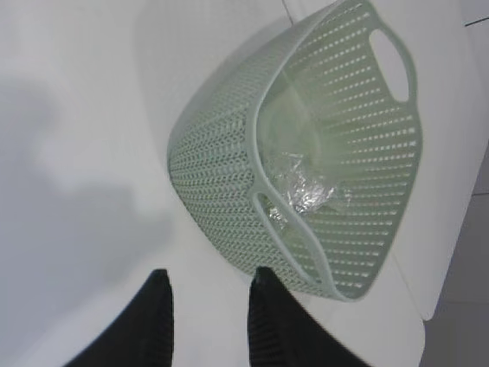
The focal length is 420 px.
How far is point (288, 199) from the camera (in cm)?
35.7
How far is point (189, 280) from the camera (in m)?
0.28
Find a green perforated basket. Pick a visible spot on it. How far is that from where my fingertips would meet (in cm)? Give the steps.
Where the fingertips would meet: pixel (210, 281), depth ≈ 12.1 cm
Green perforated basket: pixel (221, 164), depth ≈ 23.0 cm
Ahead = object depth - fingertip depth = 23.0 - 12.1 = 10.9 cm
Right of the fingertips ≈ 0.5 cm
Down from the fingertips ≈ -4.0 cm
Straight-line distance = √(ahead² + right² + down²) = √(10.9² + 0.5² + (-4.0)²) = 11.6 cm
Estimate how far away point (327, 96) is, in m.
0.38
